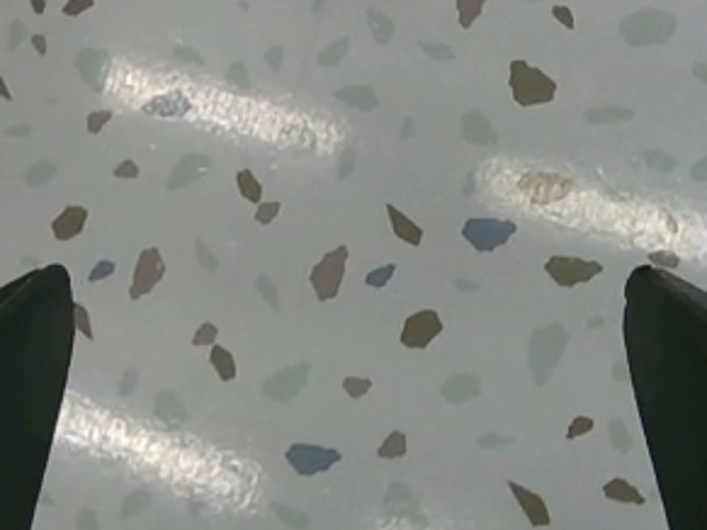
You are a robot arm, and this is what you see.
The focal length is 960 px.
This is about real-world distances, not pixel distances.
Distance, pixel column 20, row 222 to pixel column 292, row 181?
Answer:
0.113 m
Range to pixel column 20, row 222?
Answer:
0.383 m
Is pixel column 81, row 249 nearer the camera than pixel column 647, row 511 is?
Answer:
no
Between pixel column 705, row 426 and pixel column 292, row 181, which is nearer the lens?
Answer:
pixel column 705, row 426
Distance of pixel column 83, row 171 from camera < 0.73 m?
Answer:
yes
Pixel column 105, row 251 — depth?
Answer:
0.374 m
